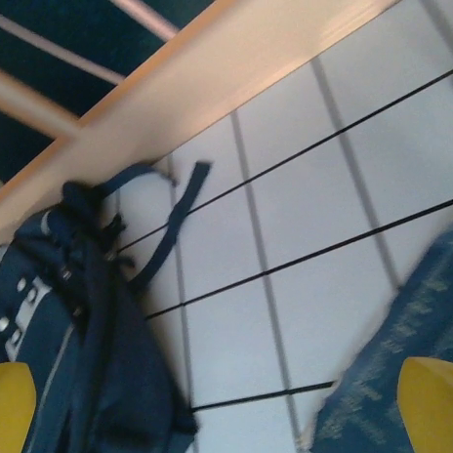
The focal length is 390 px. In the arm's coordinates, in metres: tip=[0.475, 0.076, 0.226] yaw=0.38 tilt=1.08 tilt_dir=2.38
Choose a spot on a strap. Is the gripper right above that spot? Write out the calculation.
Strap: at (144, 277)
Spot straight below the gripper: (424, 409)
Error right in the picture ≈ -0.254 m
Error up in the picture ≈ 0.150 m
Picture right, in the arm's axes = (cos(yaw), sin(yaw)) = (cos(0.38), sin(0.38)) = (0.929, 0.371)
Picture up, in the arm's axes = (-sin(yaw), cos(yaw)) = (-0.371, 0.929)
Move = error right × picture right + error up × picture up = -0.254 × (0.929, 0.371) + 0.150 × (-0.371, 0.929) = (-0.292, 0.045) m
Target = tip + move = (0.475, 0.076) + (-0.292, 0.045) = (0.183, 0.121) m
Length of the move = √((-0.292)² + 0.045²) = 0.295 m
Lined up (within 0.02 m)? 0.295 ≥ 0.02, so no
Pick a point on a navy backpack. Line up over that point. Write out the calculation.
Navy backpack: at (55, 307)
Spot straight below the gripper: (424, 409)
Error right in the picture ≈ -0.329 m
Error up in the picture ≈ 0.116 m
Picture right, in the arm's axes = (cos(yaw), sin(yaw)) = (cos(0.38), sin(0.38)) = (0.929, 0.371)
Picture up, in the arm's axes = (-sin(yaw), cos(yaw)) = (-0.371, 0.929)
Move = error right × picture right + error up × picture up = -0.329 × (0.929, 0.371) + 0.116 × (-0.371, 0.929) = (-0.349, -0.014) m
Target = tip + move = (0.475, 0.076) + (-0.349, -0.014) = (0.126, 0.062) m
Length of the move = √((-0.349)² + (-0.014)²) = 0.349 m
Lined up already (within 0.02 m)? 0.349 ≥ 0.02, so no
